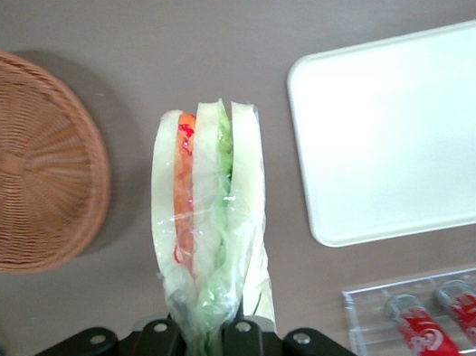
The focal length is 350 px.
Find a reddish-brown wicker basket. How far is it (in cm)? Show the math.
Pixel: (28, 168)
Opposite edges: (28, 61), (28, 271)
Apparent size = 271 - 61 = 210 px
True size ~ 27.6 cm
Distance = focal length * true size / apparent size = 350 * 27.6 / 210 = 46.0 cm
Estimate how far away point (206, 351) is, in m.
0.122
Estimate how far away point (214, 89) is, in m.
0.462
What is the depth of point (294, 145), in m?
0.478
